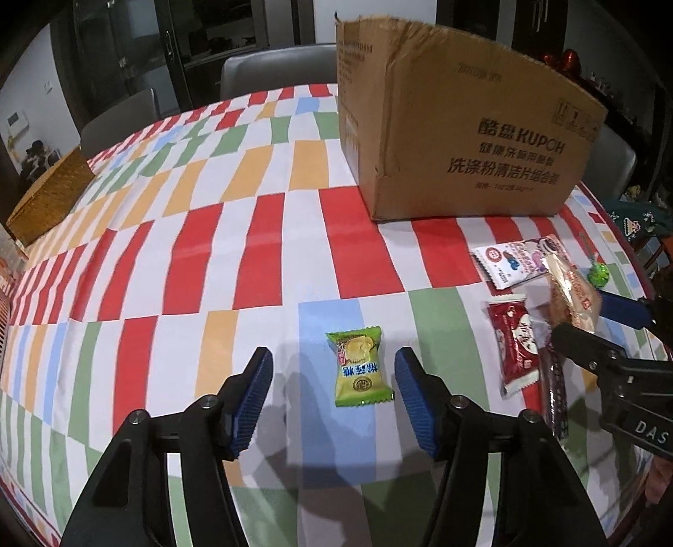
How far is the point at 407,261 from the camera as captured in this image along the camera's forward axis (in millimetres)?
177

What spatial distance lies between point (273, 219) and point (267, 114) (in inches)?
11.16

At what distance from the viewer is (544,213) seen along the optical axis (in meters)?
0.202

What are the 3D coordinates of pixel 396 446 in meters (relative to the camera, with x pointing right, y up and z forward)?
(0.033, -0.084, 0.114)

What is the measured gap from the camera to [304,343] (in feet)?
0.484

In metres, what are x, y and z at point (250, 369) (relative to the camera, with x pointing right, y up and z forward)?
(-0.034, -0.034, 0.098)

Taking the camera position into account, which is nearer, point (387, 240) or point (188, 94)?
point (387, 240)

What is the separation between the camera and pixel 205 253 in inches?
7.42

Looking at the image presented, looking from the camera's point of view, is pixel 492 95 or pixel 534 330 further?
pixel 534 330

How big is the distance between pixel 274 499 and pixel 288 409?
0.054m

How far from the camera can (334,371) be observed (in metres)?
0.138

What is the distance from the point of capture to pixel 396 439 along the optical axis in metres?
0.116

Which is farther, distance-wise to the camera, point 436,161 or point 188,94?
point 188,94

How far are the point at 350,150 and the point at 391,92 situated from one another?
0.111 meters

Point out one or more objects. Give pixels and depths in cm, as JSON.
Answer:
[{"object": "checkered tablecloth", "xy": [189, 236], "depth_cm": 20.0}, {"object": "green wrapped candy", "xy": [360, 367], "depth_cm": 12.6}]

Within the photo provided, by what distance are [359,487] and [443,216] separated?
0.202 metres

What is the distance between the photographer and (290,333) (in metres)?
0.151

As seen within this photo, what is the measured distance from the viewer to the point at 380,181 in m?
0.160
